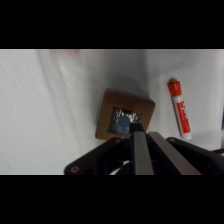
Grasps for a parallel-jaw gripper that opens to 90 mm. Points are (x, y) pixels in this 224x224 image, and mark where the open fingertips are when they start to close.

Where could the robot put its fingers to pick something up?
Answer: [[169, 114], [189, 108]]

